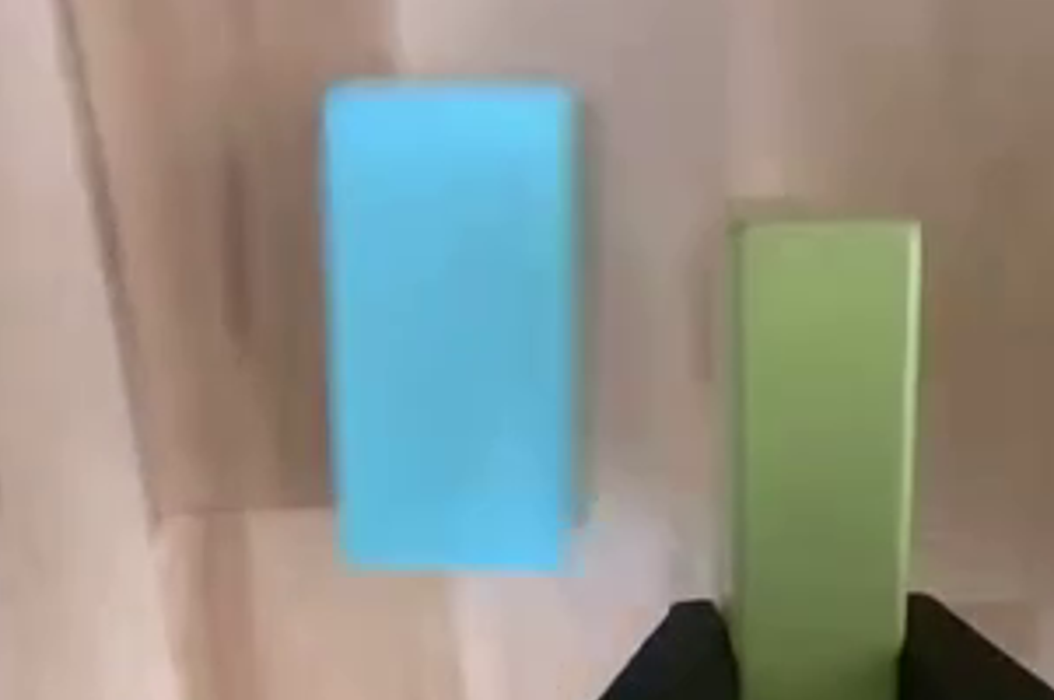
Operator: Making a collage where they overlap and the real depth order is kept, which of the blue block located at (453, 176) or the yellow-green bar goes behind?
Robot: The blue block.
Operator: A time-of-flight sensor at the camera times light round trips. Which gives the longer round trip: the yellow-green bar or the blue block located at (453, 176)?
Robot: The blue block.
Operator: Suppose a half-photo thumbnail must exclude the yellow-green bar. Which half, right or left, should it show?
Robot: Left.
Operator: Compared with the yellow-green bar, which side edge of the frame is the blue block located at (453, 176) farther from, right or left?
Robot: Right.
